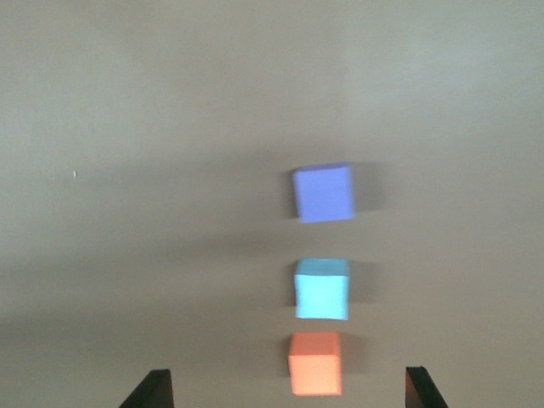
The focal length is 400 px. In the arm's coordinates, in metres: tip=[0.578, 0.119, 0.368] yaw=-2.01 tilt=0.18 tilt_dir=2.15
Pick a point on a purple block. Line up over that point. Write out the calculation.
Purple block: pixel (323, 193)
Spot straight below the gripper: (329, 210)
Gap right in the image ≈ -0.006 m
Gap up in the image ≈ 0.020 m
Image right, in the arm's axes = (cos(yaw), sin(yaw)) = (cos(-2.01), sin(-2.01)) = (-0.425, -0.905)
Image up, in the arm's axes = (-sin(yaw), cos(yaw)) = (0.905, -0.425)
Move = gap right · image right + gap up · image up = -0.006 · (-0.425, -0.905) + 0.020 · (0.905, -0.425) = (0.021, -0.003) m
New position = tip + move = (0.578, 0.119) + (0.021, -0.003) = (0.599, 0.116) m
Length of the move = √(0.021² + (-0.003)²) = 0.021 m
Lined up to begin with (within 0.02 m)? 0.021 ≥ 0.02, so no
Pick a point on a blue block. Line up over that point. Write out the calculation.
Blue block: pixel (323, 289)
Spot straight below the gripper: (329, 210)
Gap right in the image ≈ -0.008 m
Gap up in the image ≈ -0.106 m
Image right, in the arm's axes = (cos(yaw), sin(yaw)) = (cos(-2.01), sin(-2.01)) = (-0.425, -0.905)
Image up, in the arm's axes = (-sin(yaw), cos(yaw)) = (0.905, -0.425)
Move = gap right · image right + gap up · image up = -0.008 · (-0.425, -0.905) + (-0.106) · (0.905, -0.425) = (-0.093, 0.052) m
New position = tip + move = (0.578, 0.119) + (-0.093, 0.052) = (0.485, 0.171) m
Length of the move = √((-0.093)² + 0.052²) = 0.107 m
Lined up to begin with (within 0.02 m)? 0.107 ≥ 0.02, so no
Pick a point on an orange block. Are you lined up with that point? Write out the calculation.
Orange block: pixel (315, 364)
Spot straight below the gripper: (329, 210)
Gap right in the image ≈ -0.018 m
Gap up in the image ≈ -0.212 m
Image right, in the arm's axes = (cos(yaw), sin(yaw)) = (cos(-2.01), sin(-2.01)) = (-0.425, -0.905)
Image up, in the arm's axes = (-sin(yaw), cos(yaw)) = (0.905, -0.425)
Move = gap right · image right + gap up · image up = -0.018 · (-0.425, -0.905) + (-0.212) · (0.905, -0.425) = (-0.184, 0.106) m
New position = tip + move = (0.578, 0.119) + (-0.184, 0.106) = (0.394, 0.225) m
Length of the move = √((-0.184)² + 0.106²) = 0.212 m
Lined up (within 0.02 m)? 0.212 ≥ 0.02, so no
